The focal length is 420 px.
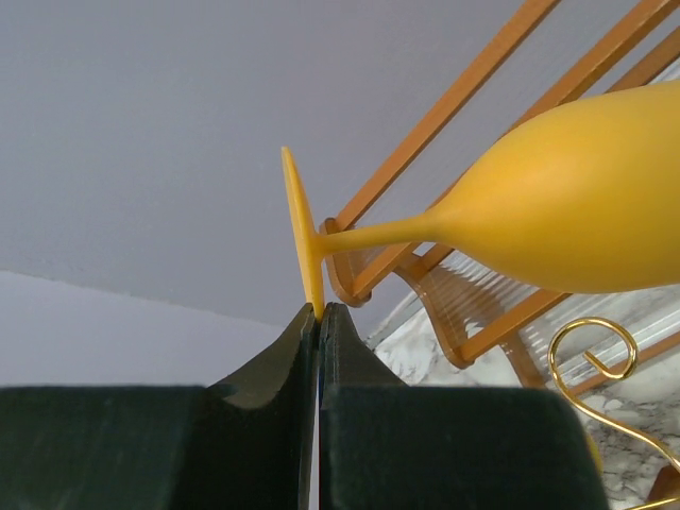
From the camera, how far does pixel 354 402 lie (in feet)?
0.11

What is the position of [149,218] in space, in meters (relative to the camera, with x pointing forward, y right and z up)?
(0.510, -0.240, 0.052)

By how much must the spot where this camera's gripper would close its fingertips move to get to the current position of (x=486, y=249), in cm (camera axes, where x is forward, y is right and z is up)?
(0.6, 6.0, 2.3)

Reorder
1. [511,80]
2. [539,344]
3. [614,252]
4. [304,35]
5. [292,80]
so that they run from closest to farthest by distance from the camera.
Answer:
[614,252] → [304,35] → [292,80] → [511,80] → [539,344]

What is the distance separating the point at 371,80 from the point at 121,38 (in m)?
0.24

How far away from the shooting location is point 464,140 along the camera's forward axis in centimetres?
53.8

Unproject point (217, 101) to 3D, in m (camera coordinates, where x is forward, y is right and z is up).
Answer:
(0.431, -0.132, 0.166)

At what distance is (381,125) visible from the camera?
49.6cm

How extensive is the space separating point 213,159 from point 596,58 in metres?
0.38

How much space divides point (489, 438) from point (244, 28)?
1.444 feet

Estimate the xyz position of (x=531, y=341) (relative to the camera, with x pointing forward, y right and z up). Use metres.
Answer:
(0.534, 0.242, -0.104)

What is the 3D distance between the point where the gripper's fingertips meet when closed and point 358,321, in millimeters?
632

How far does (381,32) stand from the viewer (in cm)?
41.9

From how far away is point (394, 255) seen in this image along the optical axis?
348 millimetres

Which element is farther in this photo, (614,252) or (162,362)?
(162,362)

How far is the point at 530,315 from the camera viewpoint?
37.8 cm

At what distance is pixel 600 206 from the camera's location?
13.7 cm

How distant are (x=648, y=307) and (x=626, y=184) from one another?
39.5 cm

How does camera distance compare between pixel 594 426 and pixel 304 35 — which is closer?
pixel 304 35

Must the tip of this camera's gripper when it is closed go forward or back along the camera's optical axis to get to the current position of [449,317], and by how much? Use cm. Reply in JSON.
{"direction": "forward", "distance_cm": 31.1}

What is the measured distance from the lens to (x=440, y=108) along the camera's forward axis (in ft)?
1.17

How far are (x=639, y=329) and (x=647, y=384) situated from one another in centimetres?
5.6

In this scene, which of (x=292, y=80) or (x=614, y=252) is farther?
(x=292, y=80)

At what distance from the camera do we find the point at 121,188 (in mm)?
473

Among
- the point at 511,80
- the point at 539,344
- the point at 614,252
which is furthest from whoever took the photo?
the point at 539,344

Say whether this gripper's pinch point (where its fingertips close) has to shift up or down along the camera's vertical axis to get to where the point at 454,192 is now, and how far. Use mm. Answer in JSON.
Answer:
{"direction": "up", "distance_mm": 45}

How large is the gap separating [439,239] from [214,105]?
1.172 ft
